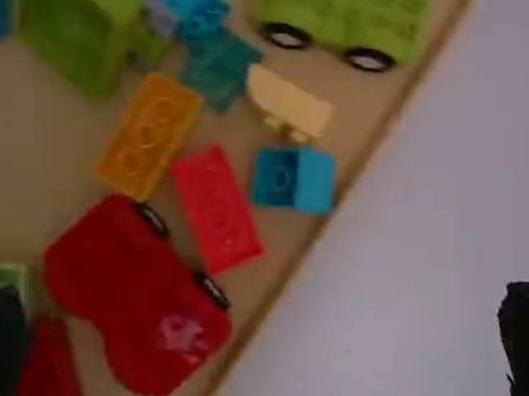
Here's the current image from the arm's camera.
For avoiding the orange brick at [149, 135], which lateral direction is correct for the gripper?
right
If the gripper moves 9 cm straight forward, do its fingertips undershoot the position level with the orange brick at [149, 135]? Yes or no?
yes
